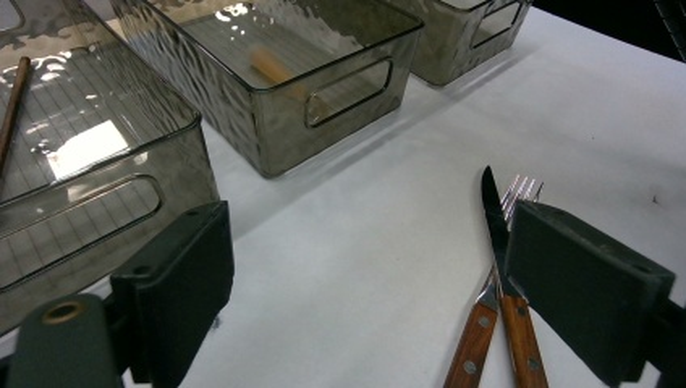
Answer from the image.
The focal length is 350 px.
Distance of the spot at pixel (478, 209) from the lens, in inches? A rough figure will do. 10 in
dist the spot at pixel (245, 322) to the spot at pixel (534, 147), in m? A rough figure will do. 0.27 m
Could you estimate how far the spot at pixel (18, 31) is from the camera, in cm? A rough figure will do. 30 cm
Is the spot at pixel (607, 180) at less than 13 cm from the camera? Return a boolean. false
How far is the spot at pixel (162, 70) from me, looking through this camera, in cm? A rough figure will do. 32 cm
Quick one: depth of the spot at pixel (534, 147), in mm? 301 mm
